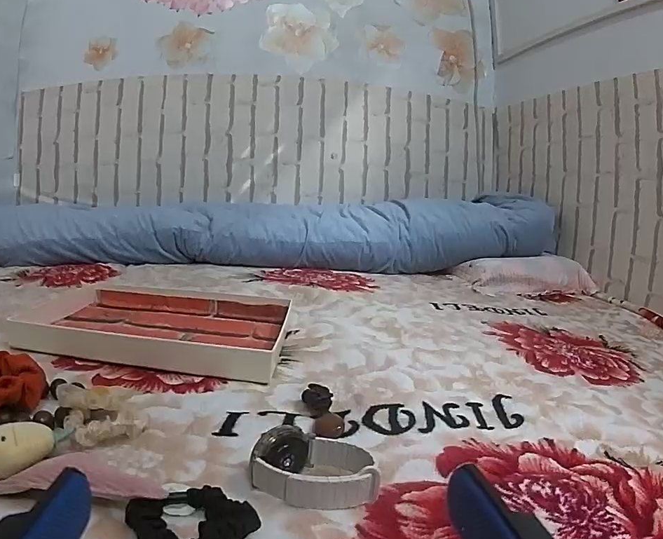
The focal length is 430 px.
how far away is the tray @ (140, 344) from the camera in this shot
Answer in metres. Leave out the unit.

0.41

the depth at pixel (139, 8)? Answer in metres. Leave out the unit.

1.31

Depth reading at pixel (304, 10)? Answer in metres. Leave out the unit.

1.44

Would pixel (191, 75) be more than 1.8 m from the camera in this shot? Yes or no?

no

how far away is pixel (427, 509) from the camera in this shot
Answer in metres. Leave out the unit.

0.22

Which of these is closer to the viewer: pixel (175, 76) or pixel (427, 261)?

pixel (427, 261)

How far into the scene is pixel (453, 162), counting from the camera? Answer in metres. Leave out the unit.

1.63

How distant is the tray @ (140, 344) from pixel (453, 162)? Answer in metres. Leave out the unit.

1.48

